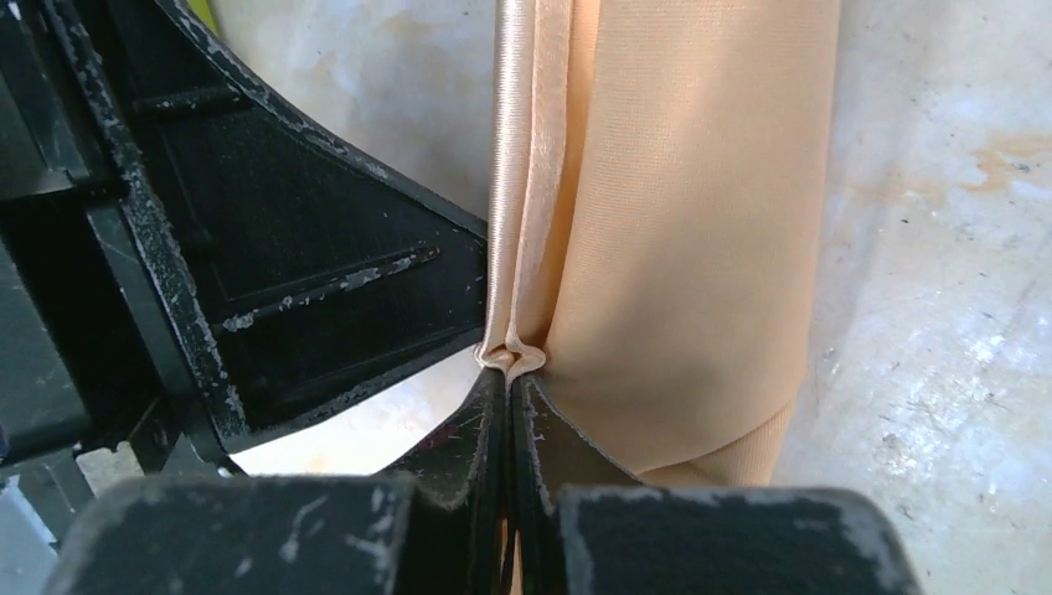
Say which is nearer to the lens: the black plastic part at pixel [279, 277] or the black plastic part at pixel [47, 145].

the black plastic part at pixel [47, 145]

